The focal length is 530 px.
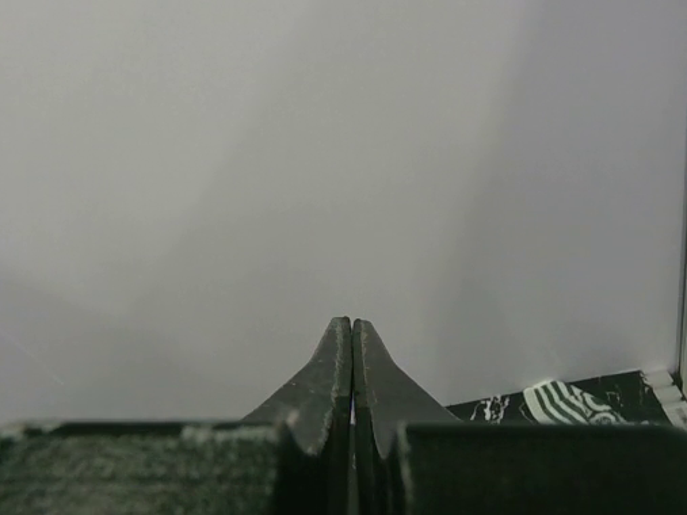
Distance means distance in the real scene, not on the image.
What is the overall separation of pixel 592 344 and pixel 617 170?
29.4 centimetres

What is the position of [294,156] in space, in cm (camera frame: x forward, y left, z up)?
(63.6, 5.8, 12.0)

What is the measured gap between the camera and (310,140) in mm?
624

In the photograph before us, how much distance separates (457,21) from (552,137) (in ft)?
0.578

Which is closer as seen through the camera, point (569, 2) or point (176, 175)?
point (569, 2)

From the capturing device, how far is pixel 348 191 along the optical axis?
2.163 feet

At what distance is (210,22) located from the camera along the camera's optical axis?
557 millimetres

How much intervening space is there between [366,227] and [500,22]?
0.283m

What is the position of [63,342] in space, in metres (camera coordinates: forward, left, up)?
(0.824, 0.433, -0.131)

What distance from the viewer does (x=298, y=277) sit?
73.7cm

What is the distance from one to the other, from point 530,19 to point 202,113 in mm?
370

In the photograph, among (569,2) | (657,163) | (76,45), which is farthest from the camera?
(657,163)

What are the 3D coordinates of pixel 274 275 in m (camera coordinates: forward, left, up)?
(0.736, 0.095, -0.026)

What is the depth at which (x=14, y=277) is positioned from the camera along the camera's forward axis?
2.471ft

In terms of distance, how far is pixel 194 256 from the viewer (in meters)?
0.723

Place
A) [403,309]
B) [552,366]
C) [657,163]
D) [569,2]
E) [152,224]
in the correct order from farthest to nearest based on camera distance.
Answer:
[552,366] > [403,309] > [152,224] > [657,163] > [569,2]

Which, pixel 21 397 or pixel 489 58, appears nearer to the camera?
pixel 489 58

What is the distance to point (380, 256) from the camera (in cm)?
71.3

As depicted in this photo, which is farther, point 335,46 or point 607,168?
point 607,168

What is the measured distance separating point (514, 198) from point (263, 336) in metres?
0.413

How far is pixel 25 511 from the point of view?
3.1 centimetres

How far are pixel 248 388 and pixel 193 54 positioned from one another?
524 mm

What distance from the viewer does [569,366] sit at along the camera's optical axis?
2.700 feet
